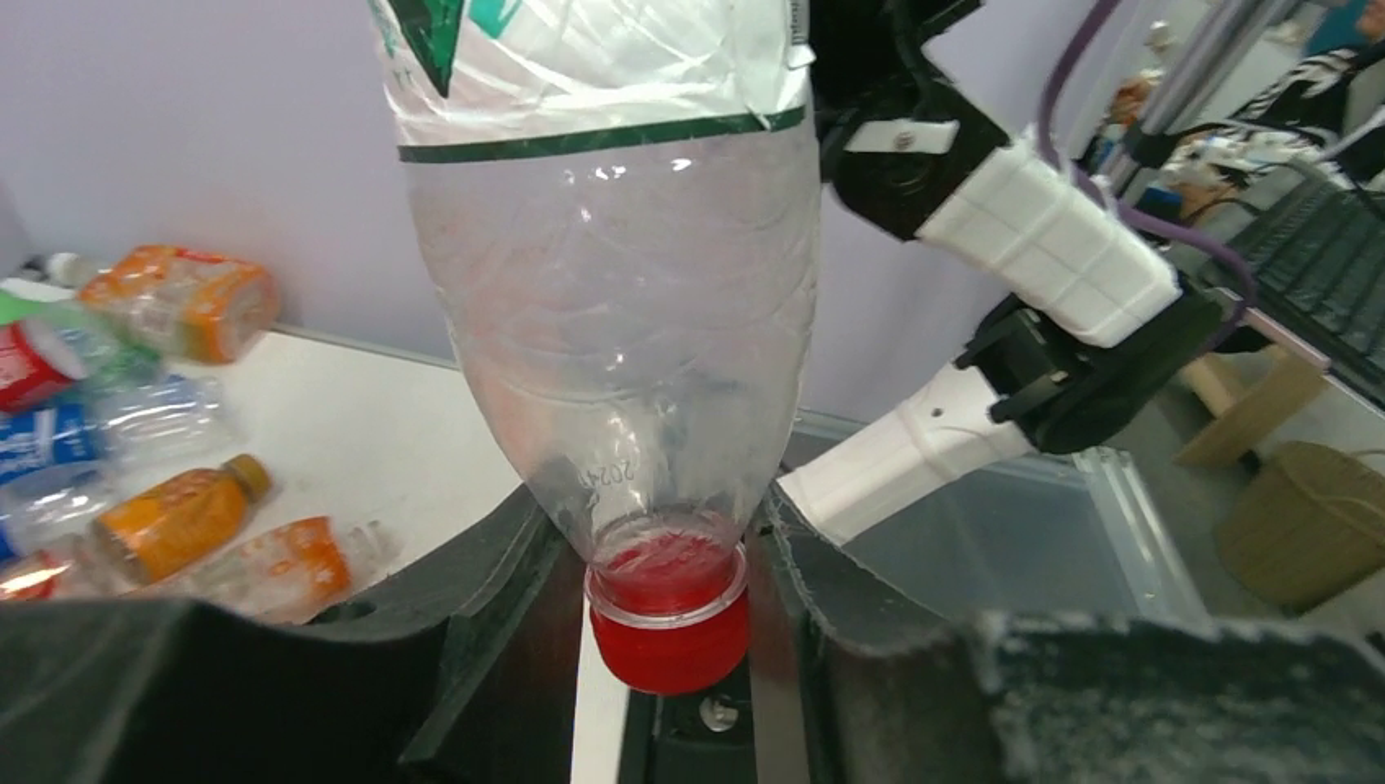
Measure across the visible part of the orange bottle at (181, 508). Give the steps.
Physical size ~ 6.5 cm
Edges: (167, 481), (206, 555)
Apparent size = sqrt((206 - 167)**2 + (555 - 481)**2) = 84 px
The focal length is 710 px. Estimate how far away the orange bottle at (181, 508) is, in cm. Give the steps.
Depth = focal length * physical size / apparent size = 710 * 6.5 / 84 = 54.9 cm
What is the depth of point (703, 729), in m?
0.565
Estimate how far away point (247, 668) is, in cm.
4.1
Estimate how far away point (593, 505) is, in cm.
11.3
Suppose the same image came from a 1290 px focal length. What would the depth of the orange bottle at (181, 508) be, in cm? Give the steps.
Depth = focal length * physical size / apparent size = 1290 * 6.5 / 84 = 99.8 cm
